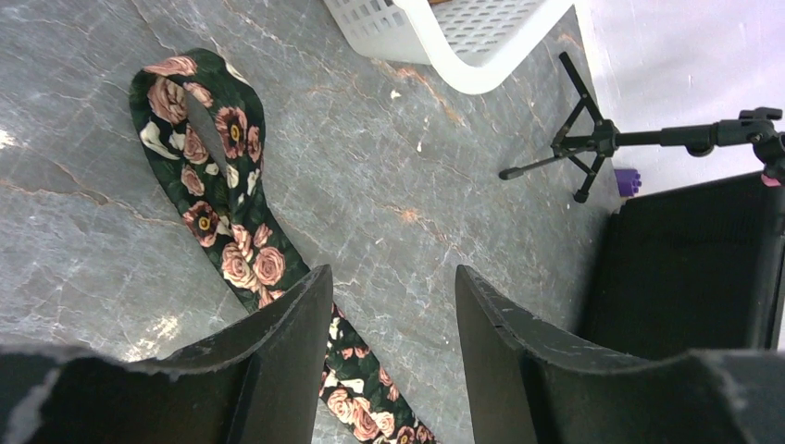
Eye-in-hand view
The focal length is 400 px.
> What lateral correction lines the TCP up with the white basket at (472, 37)?
(A) 0.049 m to the left
(B) 0.049 m to the right
(B)
> What is the remaining forward travel for the fingers to reach the white basket?
(A) 0.248 m
(B) 0.166 m
(B)
